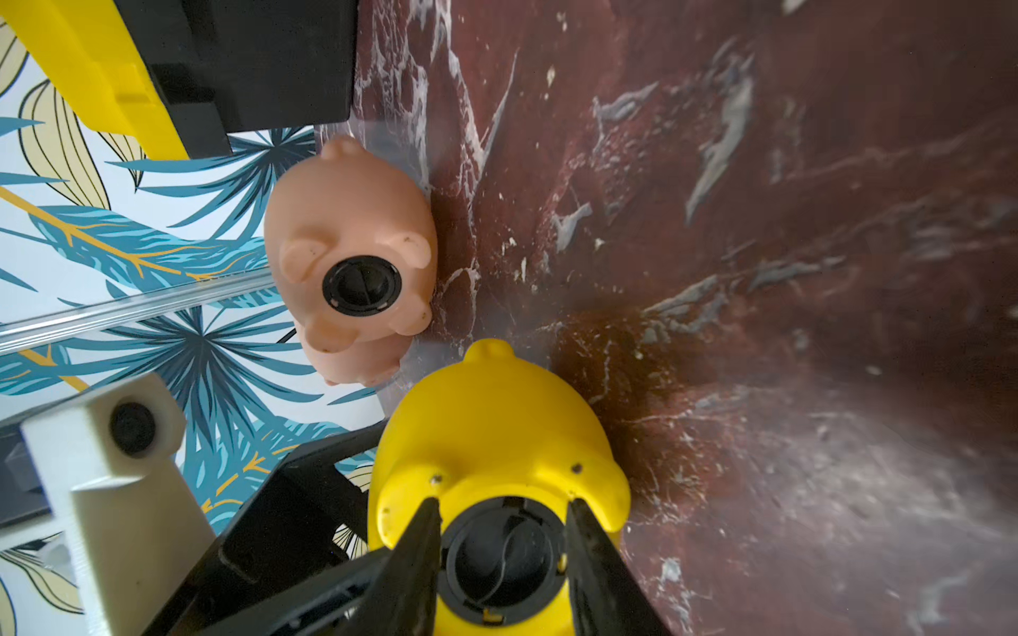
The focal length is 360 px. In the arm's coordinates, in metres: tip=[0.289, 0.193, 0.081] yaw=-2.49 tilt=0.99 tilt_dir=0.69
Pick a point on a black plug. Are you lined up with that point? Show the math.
Black plug: pixel (502, 555)
Spot straight below the gripper: (567, 475)
Error right in the picture ≈ -0.006 m
Error up in the picture ≈ -0.029 m
Picture right, in the arm's axes = (cos(yaw), sin(yaw)) = (cos(-2.49), sin(-2.49)) = (-0.795, -0.606)
Picture up, in the arm's axes = (-sin(yaw), cos(yaw)) = (0.606, -0.795)
Move = error right × picture right + error up × picture up = -0.006 × (-0.795, -0.606) + (-0.029) × (0.606, -0.795) = (-0.013, 0.027) m
New position = tip + move = (0.289, 0.193) + (-0.013, 0.027) = (0.276, 0.220) m
Length of the move = √((-0.013)² + 0.027²) = 0.030 m
Lined up (within 0.02 m)? 0.030 ≥ 0.02, so no
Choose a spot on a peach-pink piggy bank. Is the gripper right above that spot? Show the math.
Peach-pink piggy bank: pixel (353, 221)
Spot straight below the gripper: (567, 475)
Error right in the picture ≈ -0.149 m
Error up in the picture ≈ 0.040 m
Picture right, in the arm's axes = (cos(yaw), sin(yaw)) = (cos(-2.49), sin(-2.49)) = (-0.795, -0.606)
Picture up, in the arm's axes = (-sin(yaw), cos(yaw)) = (0.606, -0.795)
Move = error right × picture right + error up × picture up = -0.149 × (-0.795, -0.606) + 0.040 × (0.606, -0.795) = (0.143, 0.058) m
New position = tip + move = (0.289, 0.193) + (0.143, 0.058) = (0.432, 0.251) m
Length of the move = √(0.143² + 0.058²) = 0.154 m
Lined up (within 0.02 m)? 0.154 ≥ 0.02, so no
